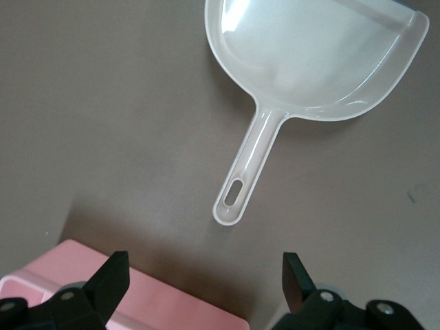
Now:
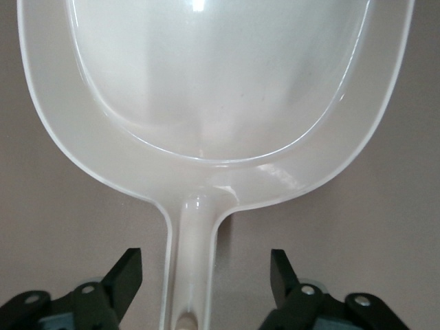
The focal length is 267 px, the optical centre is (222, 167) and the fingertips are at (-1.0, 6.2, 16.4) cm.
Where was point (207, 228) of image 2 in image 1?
[274, 123]
